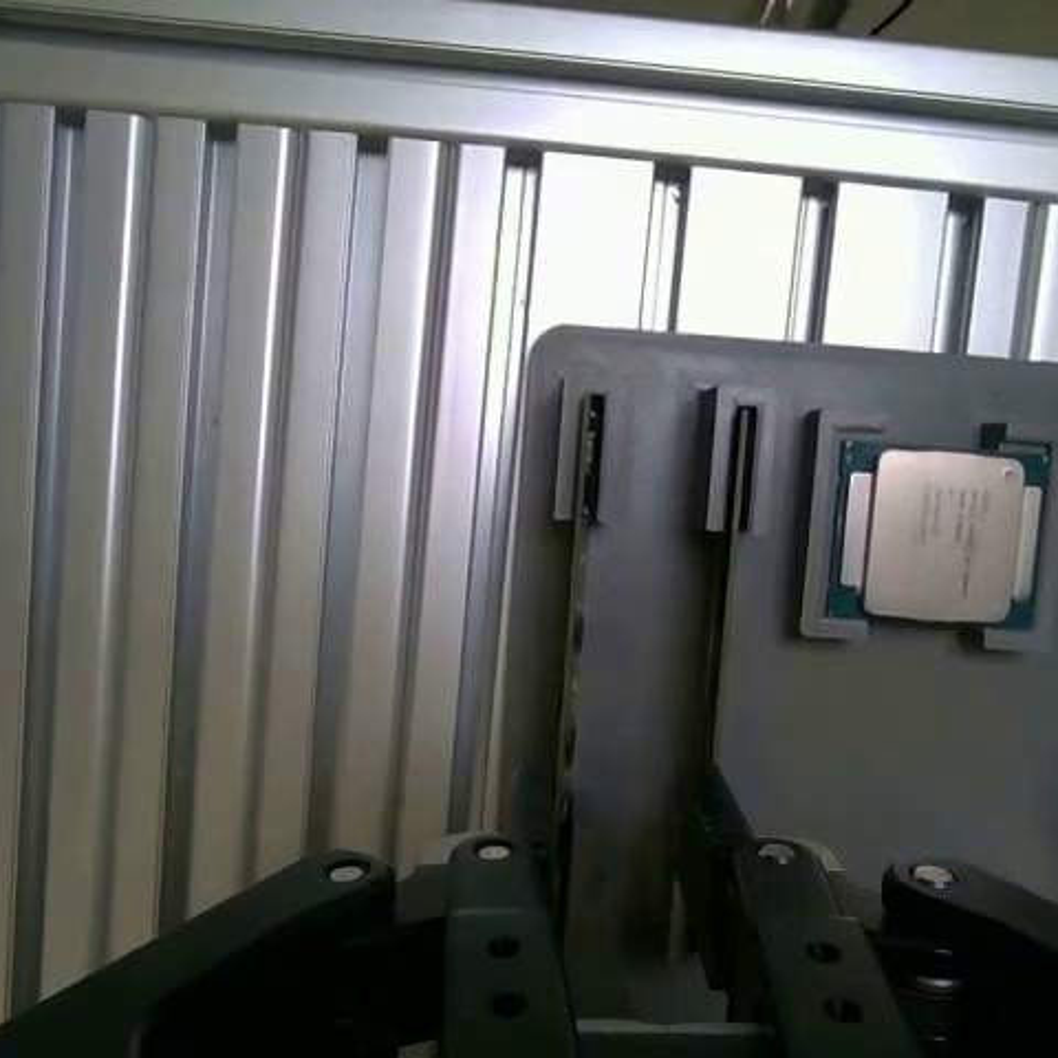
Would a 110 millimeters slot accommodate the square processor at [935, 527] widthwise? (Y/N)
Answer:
Y.
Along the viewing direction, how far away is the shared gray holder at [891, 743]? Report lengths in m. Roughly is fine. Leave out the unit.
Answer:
0.23
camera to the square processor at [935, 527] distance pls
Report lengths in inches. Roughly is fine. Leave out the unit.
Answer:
8
